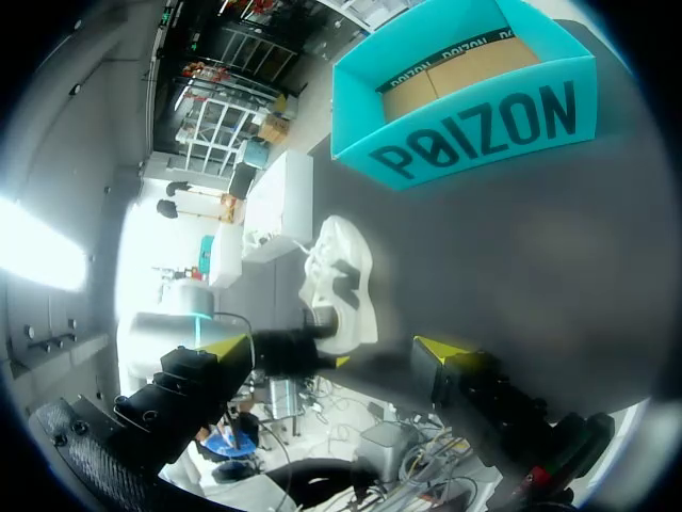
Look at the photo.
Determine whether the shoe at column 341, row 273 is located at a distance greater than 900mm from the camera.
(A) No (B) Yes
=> (A)
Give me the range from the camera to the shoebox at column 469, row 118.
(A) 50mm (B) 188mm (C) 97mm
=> (B)
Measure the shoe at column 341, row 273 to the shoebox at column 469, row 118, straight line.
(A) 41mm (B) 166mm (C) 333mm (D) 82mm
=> (C)
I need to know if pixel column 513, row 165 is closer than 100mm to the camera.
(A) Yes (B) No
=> (B)
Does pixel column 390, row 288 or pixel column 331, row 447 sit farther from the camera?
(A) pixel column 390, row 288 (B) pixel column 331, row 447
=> (B)
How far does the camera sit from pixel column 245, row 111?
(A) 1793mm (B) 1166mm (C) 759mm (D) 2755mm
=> (D)
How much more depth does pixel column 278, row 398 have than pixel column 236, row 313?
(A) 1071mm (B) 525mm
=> (B)
